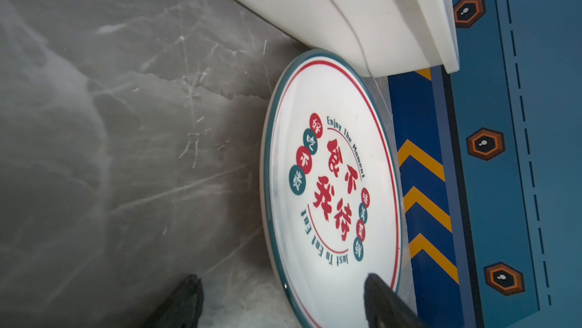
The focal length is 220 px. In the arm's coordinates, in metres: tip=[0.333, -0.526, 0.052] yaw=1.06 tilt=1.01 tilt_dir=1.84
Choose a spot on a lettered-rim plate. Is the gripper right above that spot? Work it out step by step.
Lettered-rim plate: pixel (276, 98)
Spot straight below the gripper: (234, 274)
Offset right in the picture ≈ 0.002 m
Offset up in the picture ≈ 0.084 m
Picture right, in the arm's axes = (cos(yaw), sin(yaw)) = (cos(1.06), sin(1.06)) = (0.489, 0.872)
Picture up, in the arm's axes = (-sin(yaw), cos(yaw)) = (-0.872, 0.489)
Move = offset right × picture right + offset up × picture up = 0.002 × (0.489, 0.872) + 0.084 × (-0.872, 0.489) = (-0.072, 0.043) m
Target = tip + move = (0.333, -0.526) + (-0.072, 0.043) = (0.261, -0.483) m
Distance to move = √((-0.072)² + 0.043²) = 0.084 m
Lined up (within 0.02 m)? 0.084 ≥ 0.02, so no
